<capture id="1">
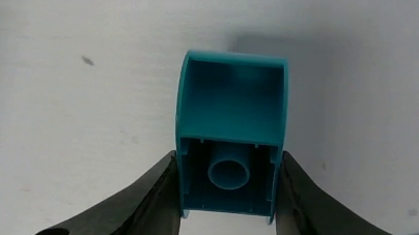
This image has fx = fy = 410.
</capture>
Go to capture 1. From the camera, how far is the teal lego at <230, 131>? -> 12.4 centimetres
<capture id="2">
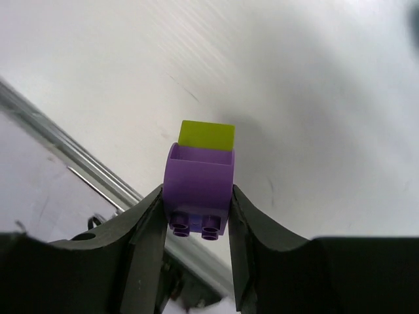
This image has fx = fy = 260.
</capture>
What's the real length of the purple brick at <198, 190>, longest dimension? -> 4.6 centimetres
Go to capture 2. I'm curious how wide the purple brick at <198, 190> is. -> 3.2 centimetres
